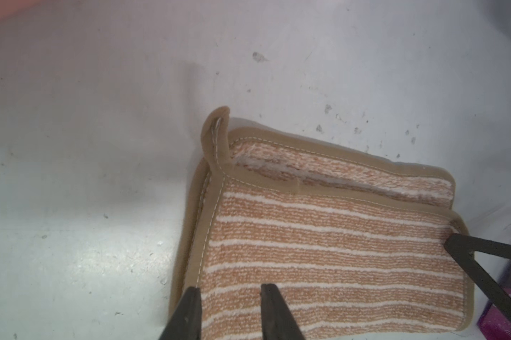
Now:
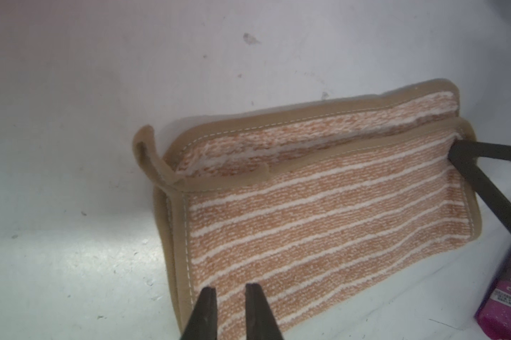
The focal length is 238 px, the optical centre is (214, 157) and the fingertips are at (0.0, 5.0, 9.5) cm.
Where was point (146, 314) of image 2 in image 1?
[159, 311]
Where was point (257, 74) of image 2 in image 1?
[265, 89]
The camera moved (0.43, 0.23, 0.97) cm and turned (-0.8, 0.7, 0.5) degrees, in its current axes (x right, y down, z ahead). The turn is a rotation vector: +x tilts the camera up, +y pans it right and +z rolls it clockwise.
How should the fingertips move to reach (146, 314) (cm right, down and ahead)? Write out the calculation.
Same point in image 1: (159, 311)
Lens distortion: small
With the camera's turn undone = (159, 311) rotated by (0.8, -0.7, -0.5) degrees = (158, 307)
Shift in x = 158 - 146 = 12 px
Pixels from centre = 158 - 214 = -56 px
Depth = (focal length · move right - pixels from centre · move ahead) / shift = (238 · 0.43 - (-56) · 0.97) / 12 = (102.34 - (-54.32)) / 12 = 156.66 / 12 = 13.1 cm
Right of the camera ≈ -3.7 cm
Down from the camera ≈ 8.1 cm
Offset = (right, down, depth) - fingertips = (-3.7, 8.1, 13.1) - (0.0, 5.0, 9.5) = (-3.7, 3.1, 3.6) cm
Is that point where the fingertips would close? no
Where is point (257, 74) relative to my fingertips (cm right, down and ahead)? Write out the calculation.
Same point in image 1: (265, 89)
Lens distortion: small, but non-square pixels can throw off triangulation
Depth by eye ≈ 12.3 cm
Right of the camera ≈ 2.2 cm
Down from the camera ≈ -4.0 cm
Offset = (right, down, depth) - fingertips = (2.2, -4.0, 12.3) - (0.0, 5.0, 9.5) = (2.2, -9.0, 2.8) cm
Is that point where the fingertips would close? no
